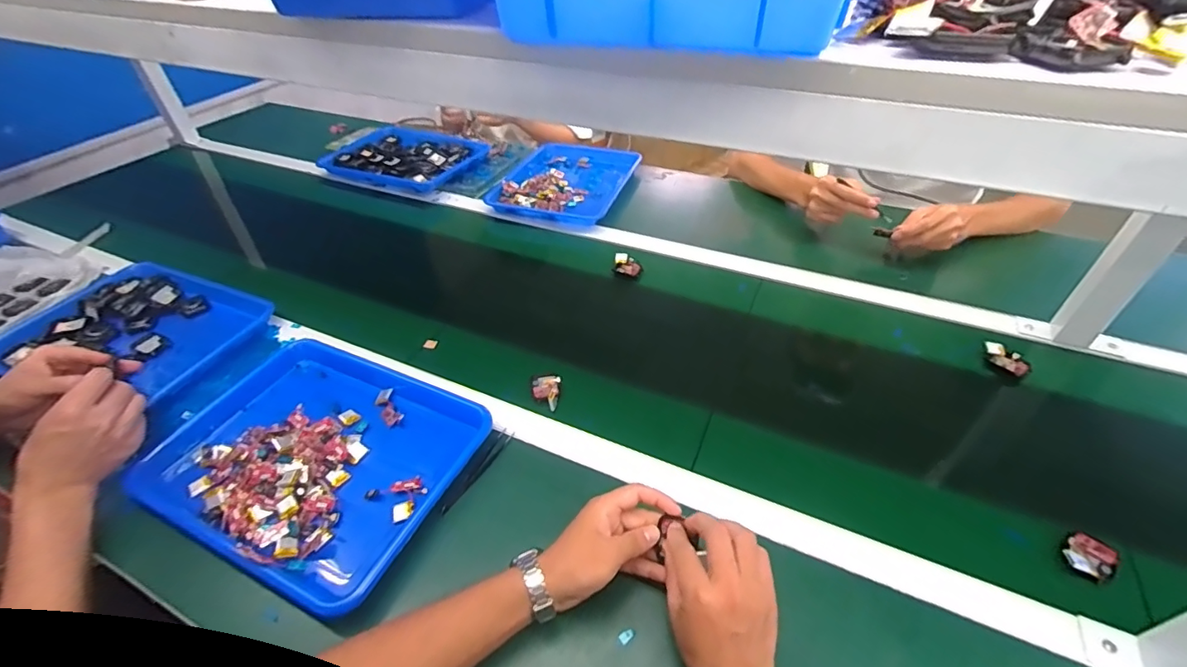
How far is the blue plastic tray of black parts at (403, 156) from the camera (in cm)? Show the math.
Edge pixels: (316, 163), (489, 147)
Actual span ≈ 40.6 cm
Span in pixels = √((489 − 316)² + (163 − 147)²) = 174 px
Focal length ≈ 510 px
Depth = focal length × actual span ÷ span in pixels = 510 × 40.6 ÷ 174 = 119.0 cm
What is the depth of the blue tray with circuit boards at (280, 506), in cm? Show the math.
Edge pixels: (378, 364), (228, 563)
Actual span ≈ 28.1 cm
Span in pixels = √((378 − 228)² + (563 − 364)²) = 249 px
Depth = focal length × actual span ÷ span in pixels = 510 × 28.1 ÷ 249 = 57.6 cm
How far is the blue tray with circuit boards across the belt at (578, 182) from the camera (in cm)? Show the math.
Edge pixels: (483, 199), (640, 156)
Actual span ≈ 35.5 cm
Span in pixels = √((640 − 483)² + (199 − 156)²) = 163 px
Depth = focal length × actual span ÷ span in pixels = 510 × 35.5 ÷ 163 = 111.1 cm
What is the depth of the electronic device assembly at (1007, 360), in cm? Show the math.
Edge pixels: (984, 346), (1030, 371)
Actual span ≈ 7.1 cm
Span in pixels = √((1030 − 984)² + (371 − 346)²) = 52 px
Depth = focal length × actual span ÷ span in pixels = 510 × 7.1 ÷ 52 = 69.6 cm
